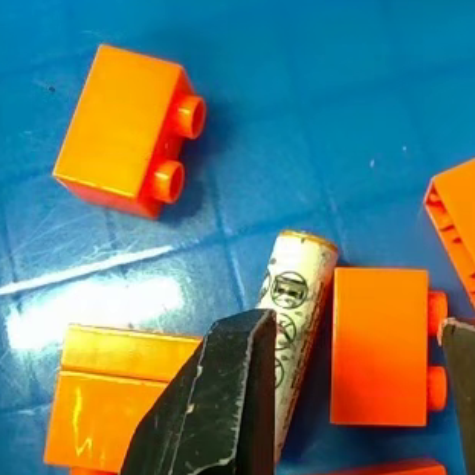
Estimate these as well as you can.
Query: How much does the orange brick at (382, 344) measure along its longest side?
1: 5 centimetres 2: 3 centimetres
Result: 2: 3 centimetres
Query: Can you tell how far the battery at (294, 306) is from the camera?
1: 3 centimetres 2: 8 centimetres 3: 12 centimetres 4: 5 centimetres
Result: 3: 12 centimetres
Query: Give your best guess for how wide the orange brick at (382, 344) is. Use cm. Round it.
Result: 2 centimetres
